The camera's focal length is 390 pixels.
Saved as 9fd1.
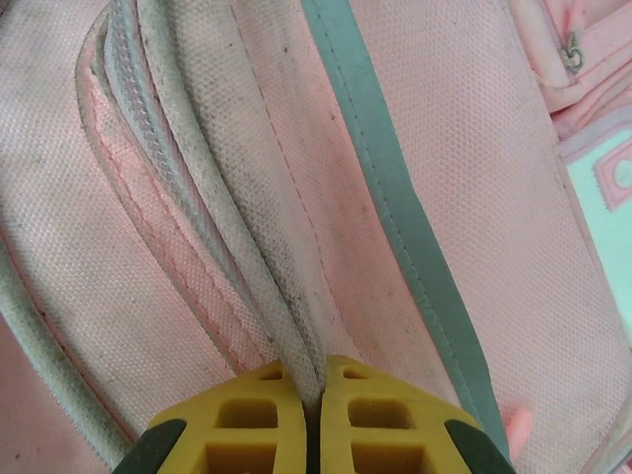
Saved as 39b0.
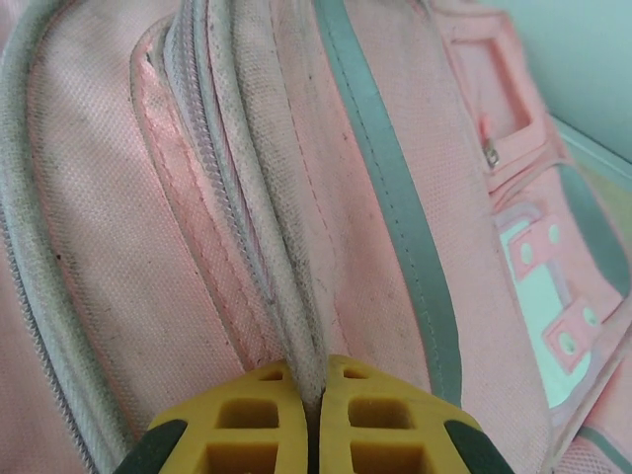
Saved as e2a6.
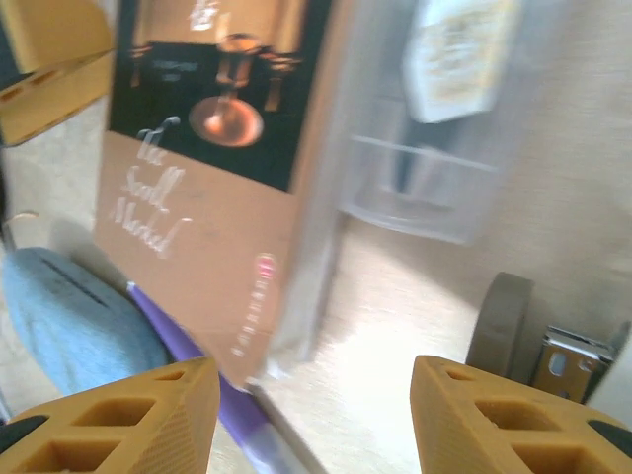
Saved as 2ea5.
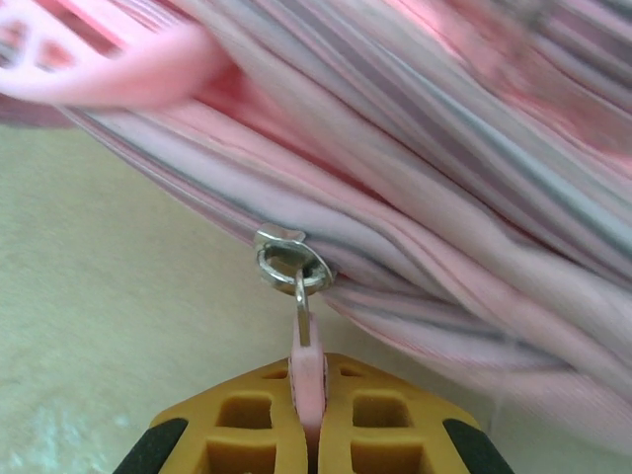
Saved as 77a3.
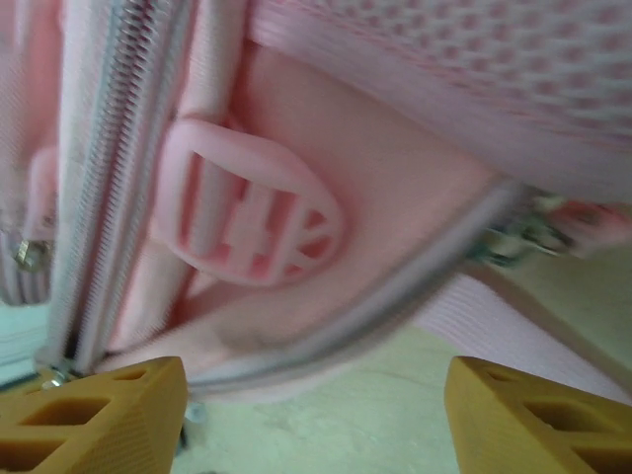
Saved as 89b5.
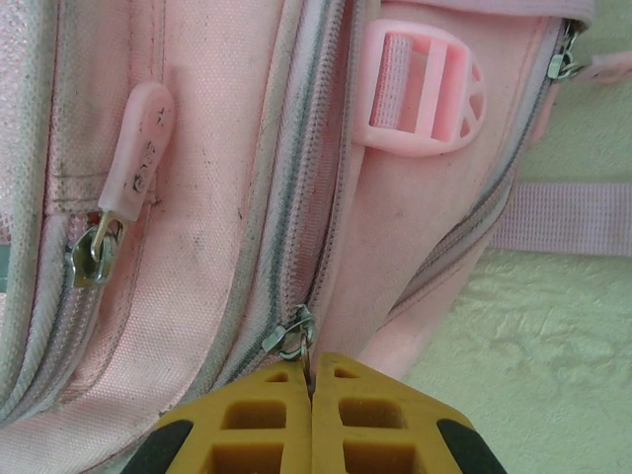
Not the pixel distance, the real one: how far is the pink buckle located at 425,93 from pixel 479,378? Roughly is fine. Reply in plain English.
The straight-line distance between the pink buckle located at 425,93 and pixel 479,378 is 11 centimetres.

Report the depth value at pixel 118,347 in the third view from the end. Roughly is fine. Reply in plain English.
From where the picture was taken, pixel 118,347 in the third view from the end is about 12 centimetres away.

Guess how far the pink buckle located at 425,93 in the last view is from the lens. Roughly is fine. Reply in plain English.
Seen from the camera, the pink buckle located at 425,93 in the last view lies at a depth of 10 centimetres.

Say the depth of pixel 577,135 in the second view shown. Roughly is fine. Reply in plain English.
The camera's distance to pixel 577,135 in the second view shown comes out to 40 centimetres.

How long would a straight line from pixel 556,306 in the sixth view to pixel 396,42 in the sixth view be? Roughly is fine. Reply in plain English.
The straight-line distance between pixel 556,306 in the sixth view and pixel 396,42 in the sixth view is 11 centimetres.

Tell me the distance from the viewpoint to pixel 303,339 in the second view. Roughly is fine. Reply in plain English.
The camera sees pixel 303,339 in the second view at a depth of 7 centimetres.

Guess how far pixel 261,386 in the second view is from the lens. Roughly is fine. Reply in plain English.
Pixel 261,386 in the second view has a depth from the camera of 8 centimetres.

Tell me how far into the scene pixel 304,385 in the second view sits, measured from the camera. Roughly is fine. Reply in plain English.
Relative to the camera, pixel 304,385 in the second view sits at a depth of 7 centimetres.

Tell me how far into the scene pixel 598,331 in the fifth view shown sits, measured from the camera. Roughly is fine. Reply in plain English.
Pixel 598,331 in the fifth view shown appears at a camera distance of 9 centimetres.

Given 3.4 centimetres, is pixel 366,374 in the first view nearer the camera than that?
No

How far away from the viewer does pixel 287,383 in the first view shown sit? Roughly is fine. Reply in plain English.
The distance from the camera to pixel 287,383 in the first view shown is 8 centimetres.

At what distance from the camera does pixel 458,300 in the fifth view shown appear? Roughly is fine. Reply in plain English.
Pixel 458,300 in the fifth view shown lies at roughly 12 centimetres from the camera.

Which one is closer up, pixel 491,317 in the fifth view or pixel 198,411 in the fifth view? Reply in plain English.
Between pixel 491,317 in the fifth view and pixel 198,411 in the fifth view, the one more in the foreground is pixel 491,317 in the fifth view.

